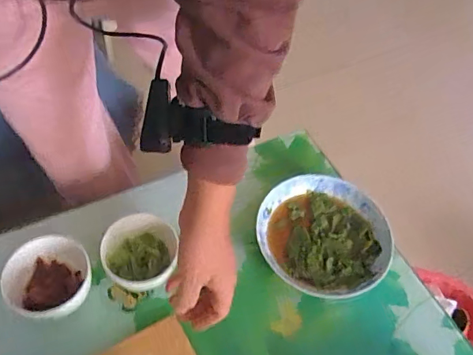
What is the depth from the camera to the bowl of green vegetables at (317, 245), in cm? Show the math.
Edges: (256, 239), (393, 239)
Actual span across the view ≈ 20.0 cm
Apparent span = 393 - 256 = 137 px
Focal length ≈ 440 px
Distance = focal length × actual span / apparent span = 440 × 20.0 / 137 = 64.2 cm
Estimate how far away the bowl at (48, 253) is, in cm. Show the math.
Edges: (0, 277), (91, 277)
Actual span across the view ≈ 11.7 cm
Apparent span = 91 - 0 = 91 px
Distance = focal length × actual span / apparent span = 440 × 11.7 / 91 = 56.6 cm
